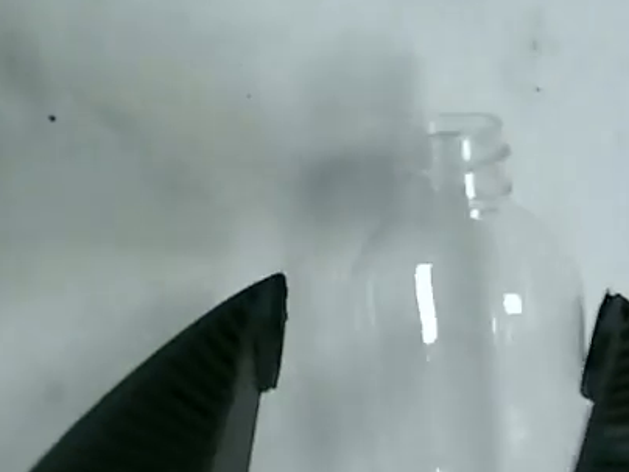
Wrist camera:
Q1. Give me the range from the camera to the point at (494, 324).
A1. 16.3 cm from the camera.

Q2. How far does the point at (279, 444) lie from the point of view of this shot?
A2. About 16.8 cm.

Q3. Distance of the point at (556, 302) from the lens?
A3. Looks like 16.3 cm.

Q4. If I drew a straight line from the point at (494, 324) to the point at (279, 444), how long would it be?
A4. My estimate is 5.8 cm.

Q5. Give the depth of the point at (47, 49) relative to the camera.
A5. The depth is 14.0 cm.

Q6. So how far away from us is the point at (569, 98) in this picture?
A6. Depth: 14.9 cm.

